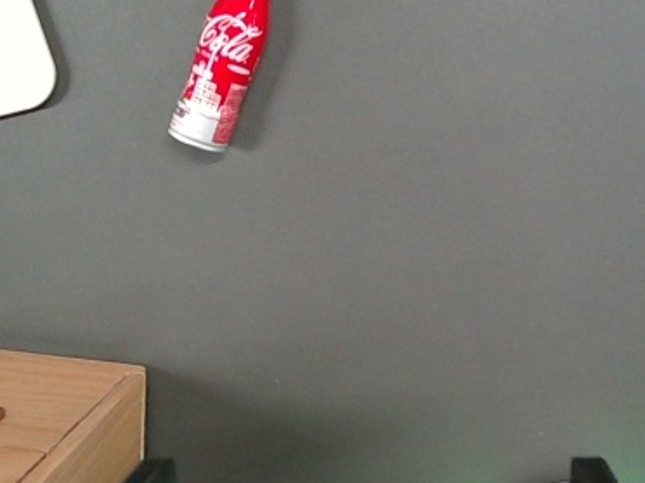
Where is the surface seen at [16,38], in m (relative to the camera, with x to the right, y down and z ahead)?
(-0.274, -0.184, 0.640)

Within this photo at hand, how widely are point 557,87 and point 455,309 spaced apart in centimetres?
23.8

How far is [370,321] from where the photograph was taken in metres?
0.677

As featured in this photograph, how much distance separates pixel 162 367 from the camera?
2.335ft

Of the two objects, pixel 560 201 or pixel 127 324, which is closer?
pixel 560 201

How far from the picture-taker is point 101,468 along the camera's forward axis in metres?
0.617

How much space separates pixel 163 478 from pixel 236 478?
63.5 centimetres

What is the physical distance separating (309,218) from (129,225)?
176mm

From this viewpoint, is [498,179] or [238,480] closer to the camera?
[498,179]

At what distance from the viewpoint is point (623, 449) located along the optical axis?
68.6cm

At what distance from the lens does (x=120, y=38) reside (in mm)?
634

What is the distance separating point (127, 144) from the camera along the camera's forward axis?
0.658 m

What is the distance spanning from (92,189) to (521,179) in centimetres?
41.2

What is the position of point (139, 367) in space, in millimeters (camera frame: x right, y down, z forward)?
(-184, 129, 708)

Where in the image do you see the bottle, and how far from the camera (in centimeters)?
[228, 44], 57.6 centimeters

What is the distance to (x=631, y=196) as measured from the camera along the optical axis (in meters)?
0.619

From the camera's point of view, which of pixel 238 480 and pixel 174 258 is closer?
pixel 174 258

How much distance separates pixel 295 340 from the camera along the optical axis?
0.690 m
